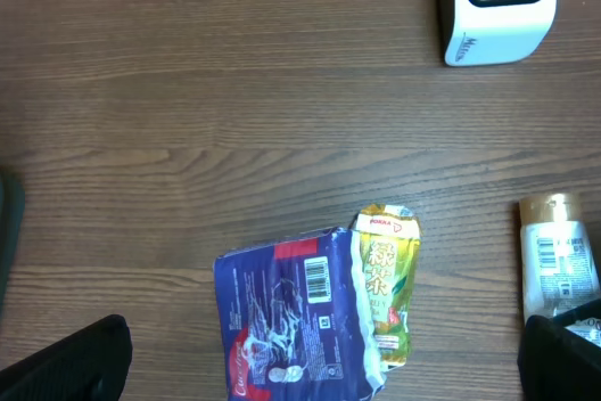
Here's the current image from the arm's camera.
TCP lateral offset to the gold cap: 8.2 inches to the right
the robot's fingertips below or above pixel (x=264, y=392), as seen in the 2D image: above
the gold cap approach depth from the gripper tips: 8.9 inches
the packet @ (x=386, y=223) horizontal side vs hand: right
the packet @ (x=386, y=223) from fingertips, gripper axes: 2.4 inches to the right, then 3.4 inches down, then 8.5 inches forward
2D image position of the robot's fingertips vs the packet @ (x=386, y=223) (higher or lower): lower
